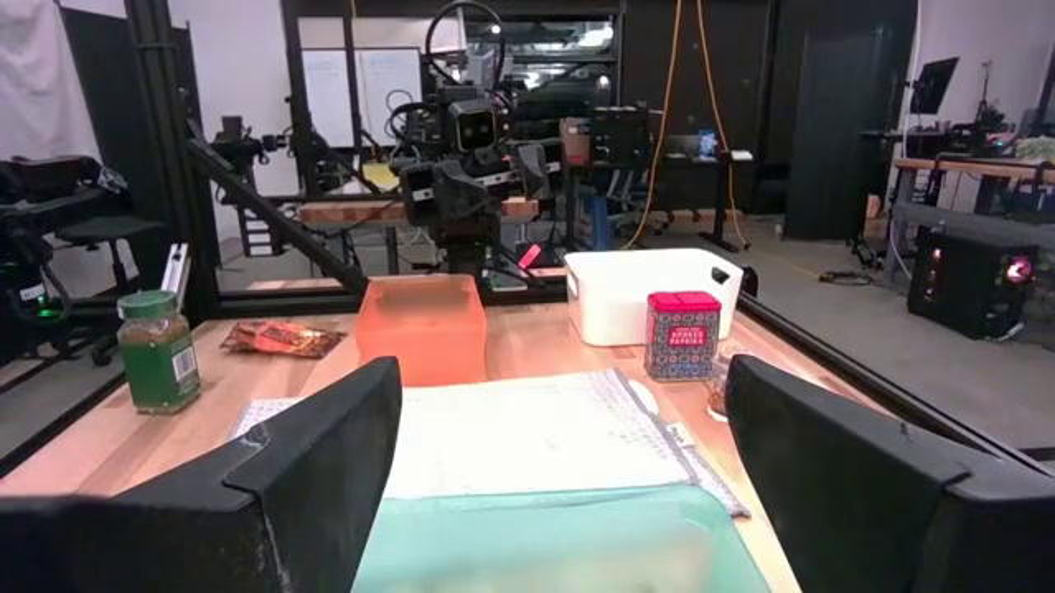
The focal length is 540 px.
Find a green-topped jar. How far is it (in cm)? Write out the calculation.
Pixel: (155, 343)
Endpoints: (145, 293), (169, 412)
Span in pixels = sqrt((169 - 145)^2 + (412 - 293)^2) = 121 px
Physical span: about 11.1 cm
Distance = focal length * physical span / span in pixels = 540 * 11.1 / 121 = 49.5 cm
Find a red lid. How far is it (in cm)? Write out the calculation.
Pixel: (665, 302)
Endpoints: (648, 302), (719, 302)
Span in pixels = 719 - 648 = 71 px
Physical span: about 6.8 cm
Distance = focal length * physical span / span in pixels = 540 * 6.8 / 71 = 51.7 cm
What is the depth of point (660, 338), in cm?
52.9
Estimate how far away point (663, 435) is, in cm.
43.4
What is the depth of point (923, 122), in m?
3.827
